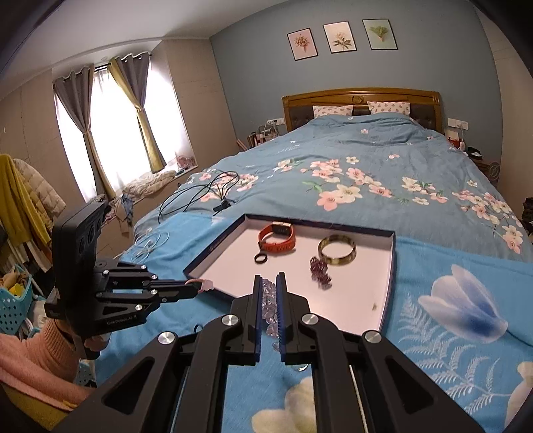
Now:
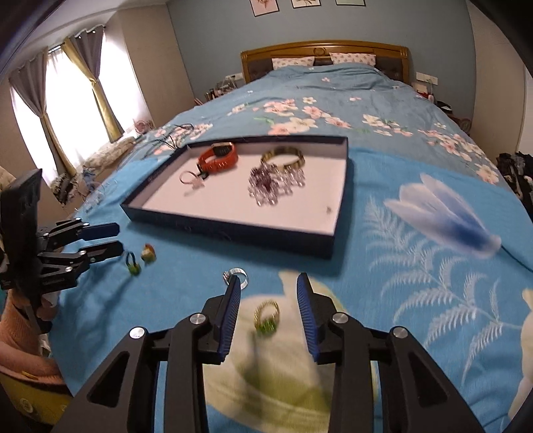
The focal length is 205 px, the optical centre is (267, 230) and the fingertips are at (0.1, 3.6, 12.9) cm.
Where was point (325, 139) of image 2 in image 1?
[375, 231]
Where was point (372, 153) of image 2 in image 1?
[413, 244]
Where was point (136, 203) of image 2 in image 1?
[196, 272]
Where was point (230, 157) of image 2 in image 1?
[290, 241]
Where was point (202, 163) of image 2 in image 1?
[262, 242]
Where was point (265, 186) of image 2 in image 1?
[322, 279]
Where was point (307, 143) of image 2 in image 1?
[360, 234]
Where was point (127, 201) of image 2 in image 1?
[189, 268]
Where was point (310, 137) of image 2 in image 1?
[362, 229]
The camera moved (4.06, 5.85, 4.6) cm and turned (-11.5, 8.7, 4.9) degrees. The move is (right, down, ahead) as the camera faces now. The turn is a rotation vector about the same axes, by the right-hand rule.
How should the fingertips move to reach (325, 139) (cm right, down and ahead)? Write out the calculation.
Match in image 1: (375, 231)
Lens distortion: too large to triangulate
Estimated depth ~ 26.5 cm
Right of the camera ~ 8.4 cm
Down from the camera ~ -13.1 cm
Offset = (right, down, depth) - fingertips = (8.4, -13.1, 26.5) - (0.1, 3.6, 12.9) = (8.3, -16.7, 13.6) cm
Between the fingers? no
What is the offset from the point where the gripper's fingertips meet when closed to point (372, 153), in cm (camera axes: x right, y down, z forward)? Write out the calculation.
Match in image 1: (413, 244)
Lens distortion: too large to triangulate
Estimated depth ~ 25.3 cm
Right of the camera ~ 15.1 cm
Down from the camera ~ -11.2 cm
Offset = (right, down, depth) - fingertips = (15.1, -11.2, 25.3) - (0.1, 3.6, 12.9) = (15.0, -14.8, 12.4) cm
Between the fingers? no
